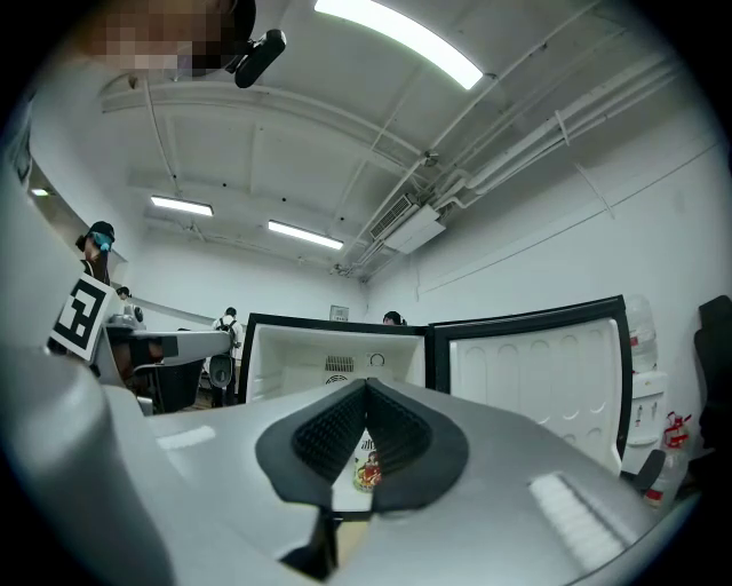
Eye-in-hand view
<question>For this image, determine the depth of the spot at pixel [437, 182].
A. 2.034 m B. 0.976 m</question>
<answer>A.</answer>
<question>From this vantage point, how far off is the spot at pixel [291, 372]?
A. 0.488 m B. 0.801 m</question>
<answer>A.</answer>
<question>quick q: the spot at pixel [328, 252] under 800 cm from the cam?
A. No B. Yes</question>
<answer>B.</answer>
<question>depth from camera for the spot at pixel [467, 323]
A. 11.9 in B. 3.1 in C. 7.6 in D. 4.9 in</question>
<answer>A.</answer>
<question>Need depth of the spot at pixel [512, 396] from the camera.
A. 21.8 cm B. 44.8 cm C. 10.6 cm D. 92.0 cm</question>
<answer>A.</answer>
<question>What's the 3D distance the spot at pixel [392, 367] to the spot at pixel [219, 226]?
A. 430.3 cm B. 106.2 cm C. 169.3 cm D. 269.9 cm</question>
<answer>A.</answer>
